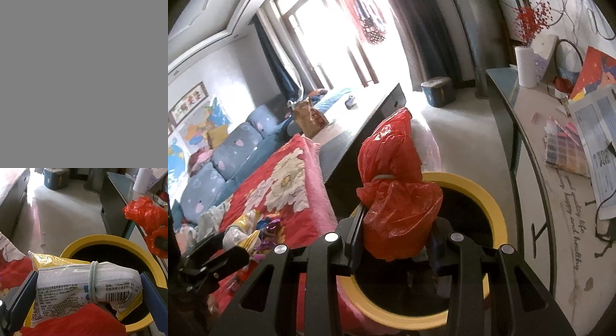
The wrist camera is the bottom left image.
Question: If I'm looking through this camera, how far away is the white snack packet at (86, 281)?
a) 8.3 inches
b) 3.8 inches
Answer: b) 3.8 inches

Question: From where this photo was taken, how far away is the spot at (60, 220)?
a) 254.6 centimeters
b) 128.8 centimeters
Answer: b) 128.8 centimeters

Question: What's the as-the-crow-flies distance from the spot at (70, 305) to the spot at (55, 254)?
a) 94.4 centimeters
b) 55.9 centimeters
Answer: a) 94.4 centimeters

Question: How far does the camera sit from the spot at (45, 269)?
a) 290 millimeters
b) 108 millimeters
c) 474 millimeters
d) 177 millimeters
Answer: b) 108 millimeters

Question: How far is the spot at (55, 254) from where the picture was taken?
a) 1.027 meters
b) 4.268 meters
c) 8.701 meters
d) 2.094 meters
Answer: a) 1.027 meters

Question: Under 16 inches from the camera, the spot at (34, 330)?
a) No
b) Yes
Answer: b) Yes

